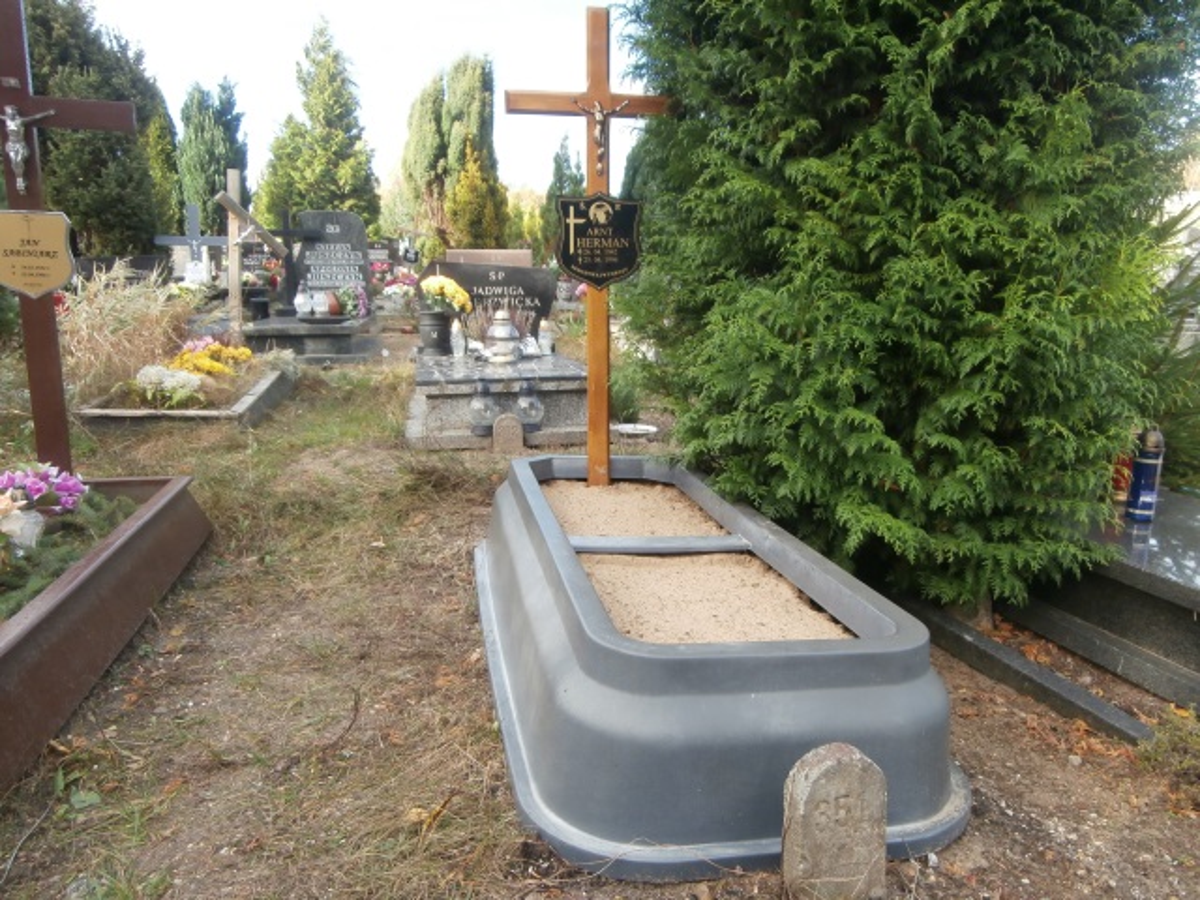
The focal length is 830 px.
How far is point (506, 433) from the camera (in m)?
5.255
